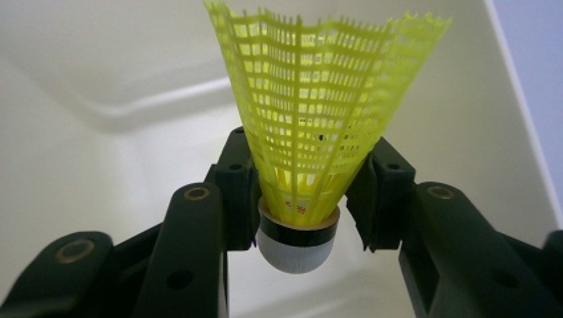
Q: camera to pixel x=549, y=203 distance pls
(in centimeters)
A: 24.8
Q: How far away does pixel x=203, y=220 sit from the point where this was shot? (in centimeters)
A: 6.6
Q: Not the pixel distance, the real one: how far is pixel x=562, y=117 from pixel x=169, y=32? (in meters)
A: 0.332
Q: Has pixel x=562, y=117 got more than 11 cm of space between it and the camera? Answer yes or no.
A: Yes.
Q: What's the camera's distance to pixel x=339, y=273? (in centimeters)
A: 21.9
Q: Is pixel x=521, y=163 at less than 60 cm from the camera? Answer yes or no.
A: Yes.
